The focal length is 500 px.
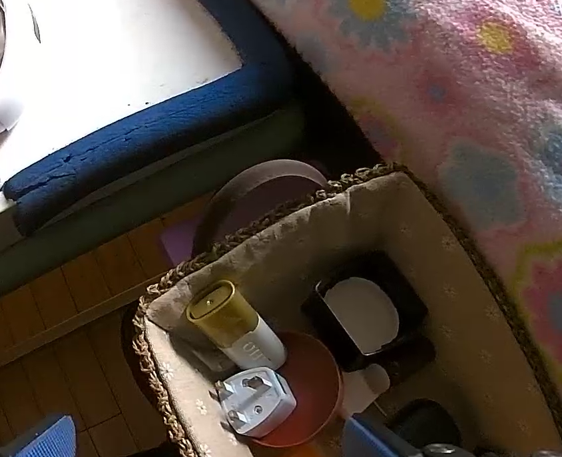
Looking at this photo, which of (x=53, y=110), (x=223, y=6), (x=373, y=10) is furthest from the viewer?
(x=223, y=6)

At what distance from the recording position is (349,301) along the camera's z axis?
1.083 feet

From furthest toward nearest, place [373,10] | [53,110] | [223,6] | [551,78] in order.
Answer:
[223,6], [53,110], [373,10], [551,78]

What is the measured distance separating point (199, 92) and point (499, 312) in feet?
0.775

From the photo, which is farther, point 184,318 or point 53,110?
point 53,110

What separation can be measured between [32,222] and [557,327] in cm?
33.1

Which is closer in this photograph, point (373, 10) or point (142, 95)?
point (373, 10)

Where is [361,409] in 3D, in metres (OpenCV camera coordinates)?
(0.054, 0.114, 0.302)

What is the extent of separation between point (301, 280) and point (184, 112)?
135 millimetres

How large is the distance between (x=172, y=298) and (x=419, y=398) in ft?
0.594

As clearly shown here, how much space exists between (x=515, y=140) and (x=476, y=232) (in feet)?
0.187

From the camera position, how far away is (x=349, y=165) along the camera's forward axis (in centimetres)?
36.7

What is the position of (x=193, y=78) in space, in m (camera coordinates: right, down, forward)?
(-0.060, -0.109, 0.341)

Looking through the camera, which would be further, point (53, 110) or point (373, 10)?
point (53, 110)

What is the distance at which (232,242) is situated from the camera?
10.47 inches

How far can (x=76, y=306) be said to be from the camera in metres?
0.542

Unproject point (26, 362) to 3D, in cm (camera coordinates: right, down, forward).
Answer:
(-30.8, 15.8, 53.0)

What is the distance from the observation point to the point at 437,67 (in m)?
0.271

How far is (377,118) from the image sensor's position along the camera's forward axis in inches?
12.10

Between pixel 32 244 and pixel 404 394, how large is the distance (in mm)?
286

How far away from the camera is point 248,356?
29.3cm

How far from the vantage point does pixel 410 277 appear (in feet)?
1.050

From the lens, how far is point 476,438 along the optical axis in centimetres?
30.0
